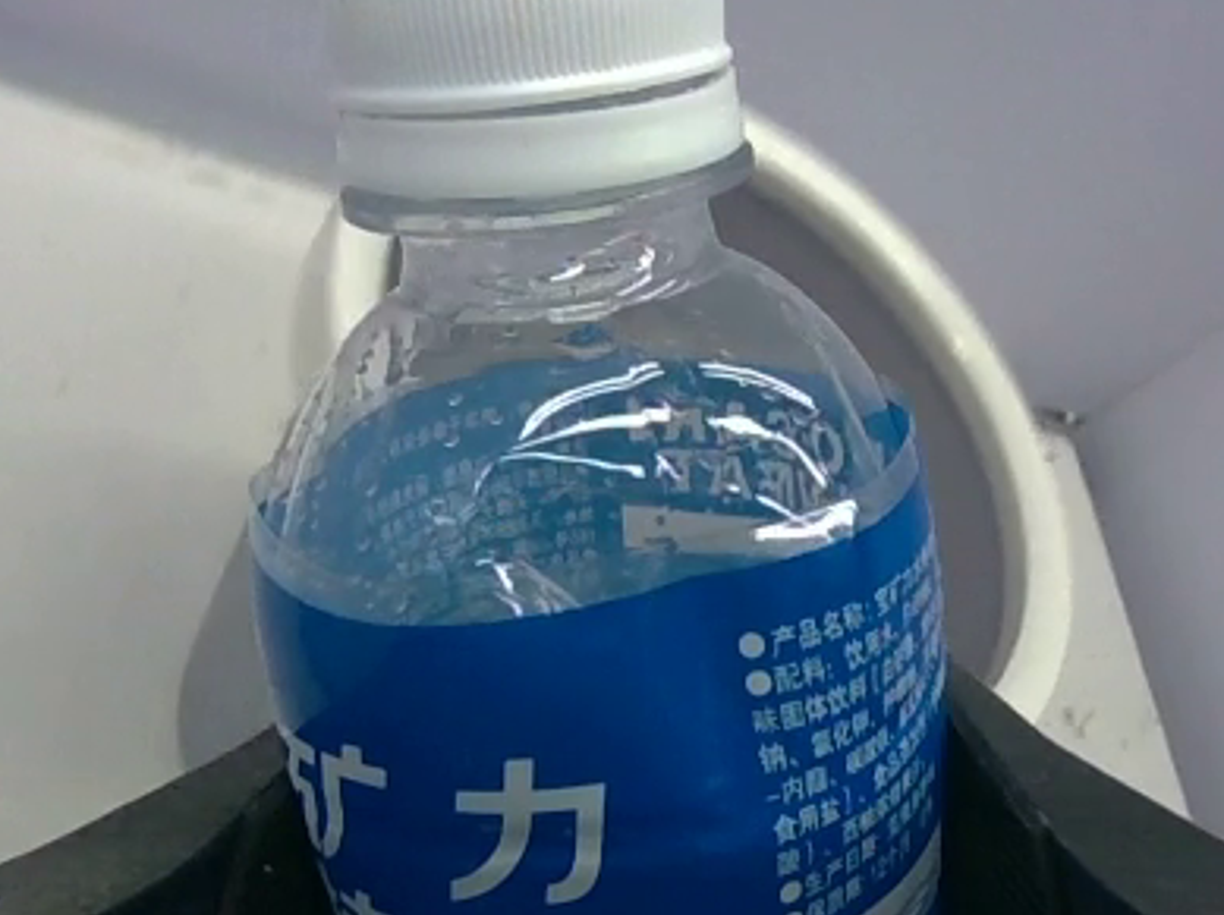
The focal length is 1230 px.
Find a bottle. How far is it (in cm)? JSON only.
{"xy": [593, 526], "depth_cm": 8.3}
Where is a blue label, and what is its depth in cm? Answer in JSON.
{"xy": [627, 831], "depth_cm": 8.3}
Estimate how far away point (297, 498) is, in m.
0.09
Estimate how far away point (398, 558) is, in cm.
8.4
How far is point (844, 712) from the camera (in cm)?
8.8
